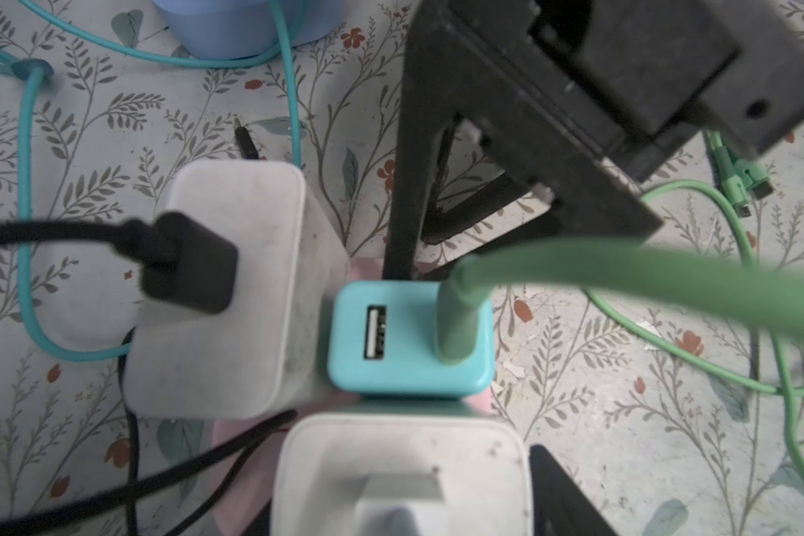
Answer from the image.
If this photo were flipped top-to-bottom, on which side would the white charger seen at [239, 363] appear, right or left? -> left
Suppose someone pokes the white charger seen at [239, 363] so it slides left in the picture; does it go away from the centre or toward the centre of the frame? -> away from the centre
